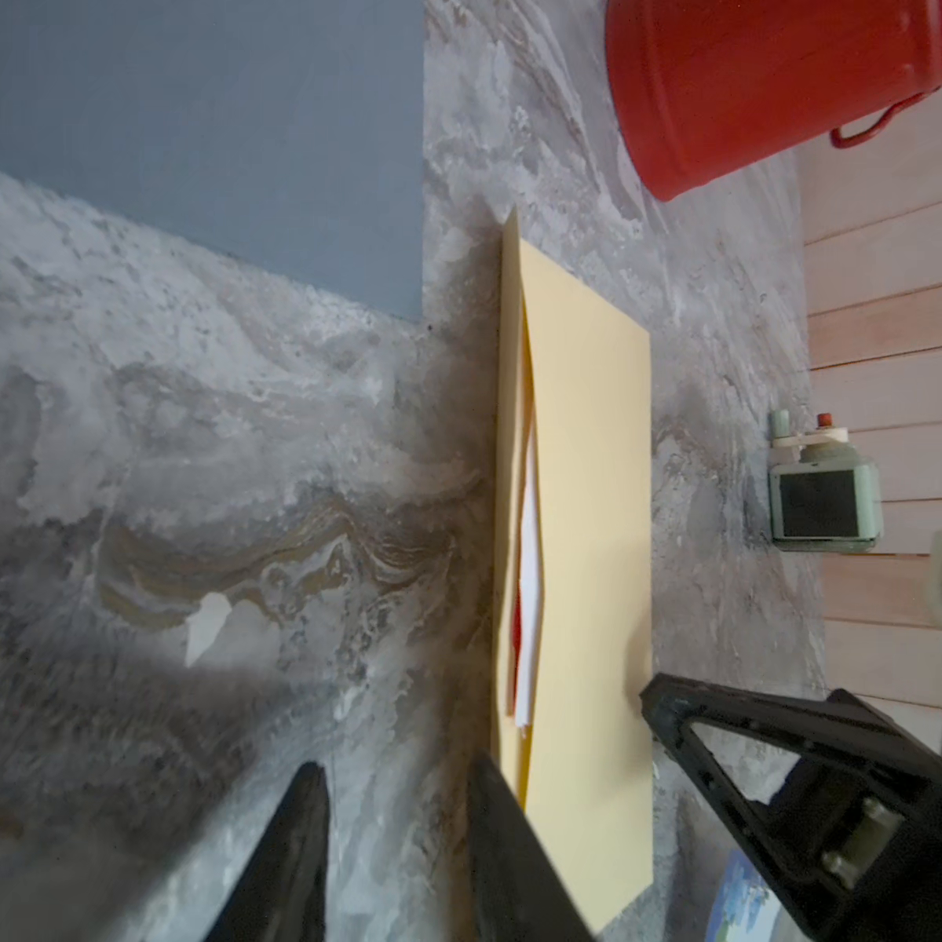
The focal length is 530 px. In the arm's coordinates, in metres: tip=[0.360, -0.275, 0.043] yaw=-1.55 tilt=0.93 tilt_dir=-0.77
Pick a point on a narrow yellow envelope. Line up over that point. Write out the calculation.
Narrow yellow envelope: pixel (574, 351)
Going straight down, the gripper lands at: (325, 746)
Offset right in the image: about 0.097 m
Offset up in the image: about 0.104 m
Image right, in the arm's axes = (cos(yaw), sin(yaw)) = (cos(-1.55), sin(-1.55)) = (0.021, -1.000)
Image up, in the arm's axes = (-sin(yaw), cos(yaw)) = (1.000, 0.021)
Move = offset right * image right + offset up * image up = 0.097 * (0.021, -1.000) + 0.104 * (1.000, 0.021) = (0.106, -0.095) m
New position = tip + move = (0.360, -0.275) + (0.106, -0.095) = (0.466, -0.370) m
Length of the move = sqrt(0.106^2 + (-0.095)^2) = 0.142 m
Lined up before moving (within 0.02 m)? 0.142 >= 0.02, so no
